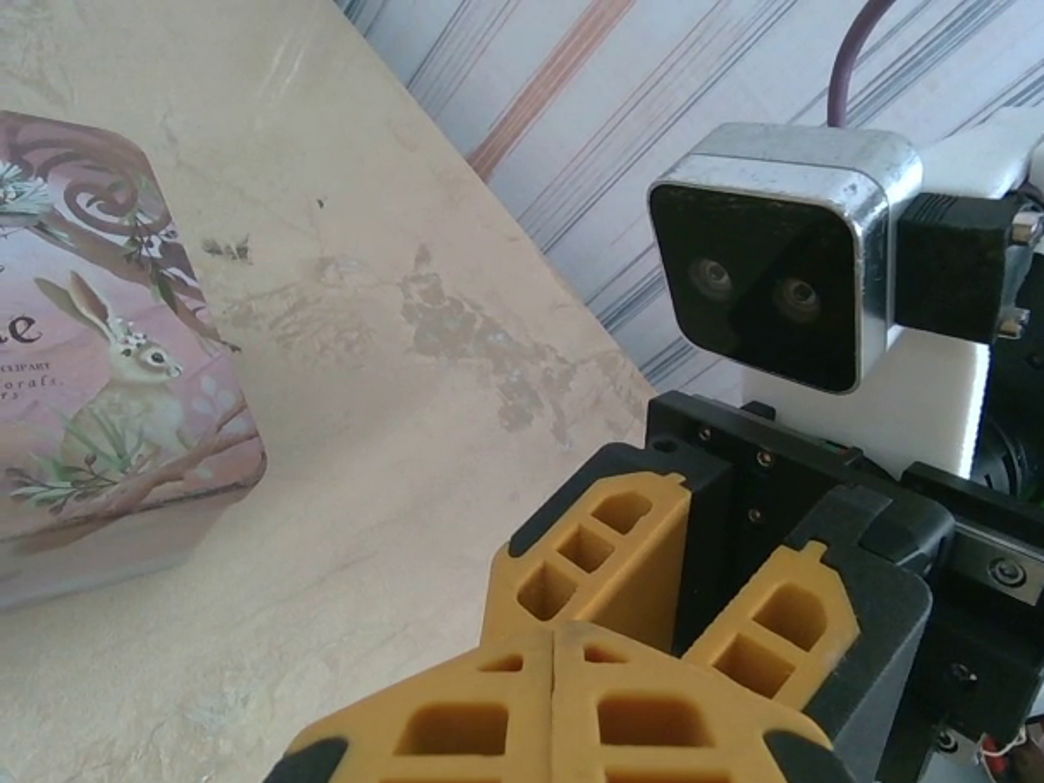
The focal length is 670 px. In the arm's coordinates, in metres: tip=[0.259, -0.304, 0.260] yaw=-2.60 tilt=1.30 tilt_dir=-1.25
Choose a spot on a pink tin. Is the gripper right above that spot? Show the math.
Pink tin: pixel (104, 432)
Where the gripper would land: below the picture
Gap right in the picture ~ -0.070 m
Gap up in the picture ~ 0.109 m
Picture right, in the arm's axes = (cos(yaw), sin(yaw)) = (cos(-2.60), sin(-2.60)) = (-0.857, -0.516)
Picture up, in the arm's axes = (-sin(yaw), cos(yaw)) = (0.516, -0.857)
Move = gap right * picture right + gap up * picture up = -0.070 * (-0.857, -0.516) + 0.109 * (0.516, -0.857) = (0.116, -0.057) m
Target = tip + move = (0.259, -0.304) + (0.116, -0.057) = (0.375, -0.361) m
Distance to move = sqrt(0.116**2 + (-0.057)**2) = 0.129 m
Lined up (within 0.02 m)? 0.129 >= 0.02, so no
